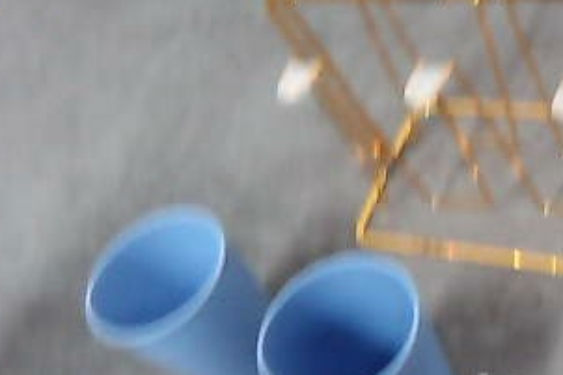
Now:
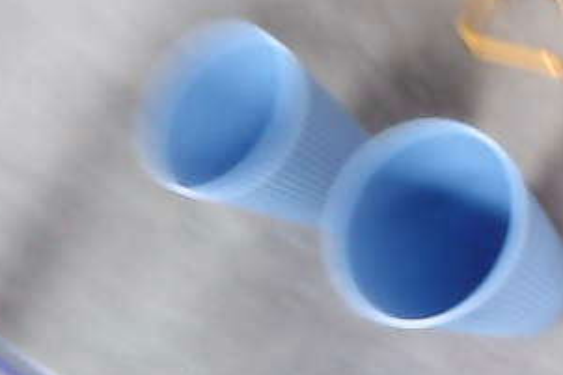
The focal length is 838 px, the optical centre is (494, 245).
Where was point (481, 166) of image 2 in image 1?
[383, 297]
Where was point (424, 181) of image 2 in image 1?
[335, 315]
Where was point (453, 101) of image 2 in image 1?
hidden
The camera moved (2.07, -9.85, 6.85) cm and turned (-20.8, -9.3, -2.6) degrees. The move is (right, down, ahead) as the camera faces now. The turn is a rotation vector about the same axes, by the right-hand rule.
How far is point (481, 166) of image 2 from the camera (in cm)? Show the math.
Match in image 1: (383, 297)
Lens distortion: small
Corrected for the turn = (383, 297) rotated by (20.8, 9.3, 2.6) degrees = (524, -17)
Disparity in y = -17 − 166 = -183 px
Pixels from centre = -17 − 245 = -262 px
Depth = (focal length × move down − pixels from centre × move ahead) / disparity = (838 × (-9.85) − (-262) × 6.85) / (-183) = (-8254.3 − (-1794.7)) / (-183) = -6459.6 / (-183) = 35.3 cm
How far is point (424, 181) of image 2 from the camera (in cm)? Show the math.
Match in image 1: (335, 315)
Lens distortion: small
Corrected for the turn = (335, 315) rotated by (20.8, 9.3, 2.6) degrees = (475, 1)
Disparity in y = 1 − 181 = -180 px
Pixels from centre = 1 − 245 = -244 px
Depth = (focal length × move down − pixels from centre × move ahead) / disparity = (838 × (-9.85) − (-244) × 6.85) / (-180) = (-8254.3 − (-1671.4)) / (-180) = -6582.9 / (-180) = 36.6 cm
